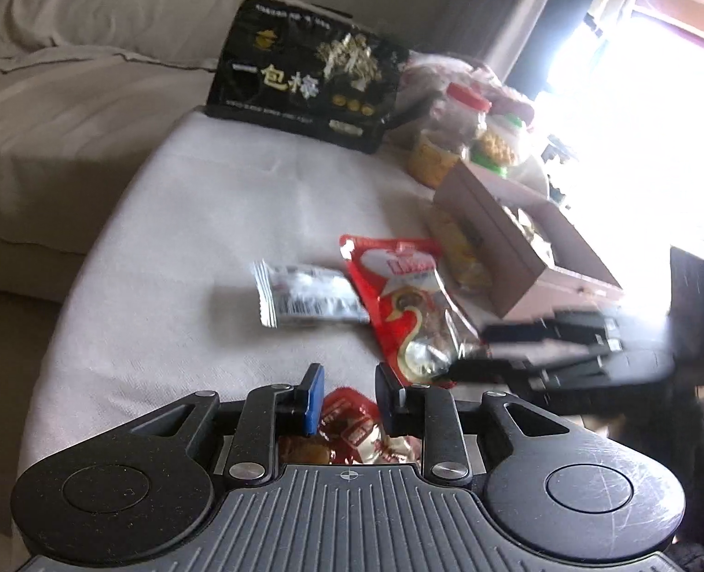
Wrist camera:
further back: pixel column 502, row 171 or the small red pack @ column 352, row 426:
Pixel column 502, row 171
pixel column 432, row 71 camera depth:
50.0 cm
distance from pixel column 173, row 285 to the small red pack @ column 352, row 426:
12.7 cm
closest between pixel column 358, row 218 and pixel column 490, row 93:
Pixel column 358, row 218
